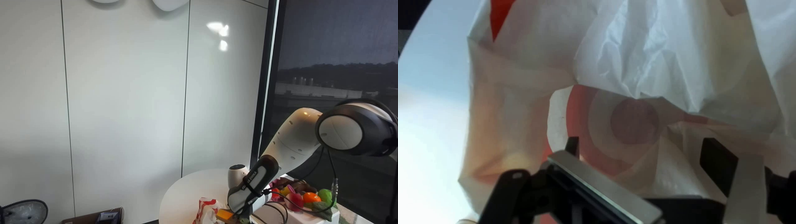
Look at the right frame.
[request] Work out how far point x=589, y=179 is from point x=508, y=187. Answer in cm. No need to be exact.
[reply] Approx. 3 cm
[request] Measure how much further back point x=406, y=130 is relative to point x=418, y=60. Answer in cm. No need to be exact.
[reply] Approx. 4 cm
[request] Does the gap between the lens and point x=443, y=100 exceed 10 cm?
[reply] Yes
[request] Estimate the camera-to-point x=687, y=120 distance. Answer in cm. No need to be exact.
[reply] Approx. 21 cm
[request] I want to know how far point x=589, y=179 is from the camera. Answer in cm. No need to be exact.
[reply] Approx. 9 cm
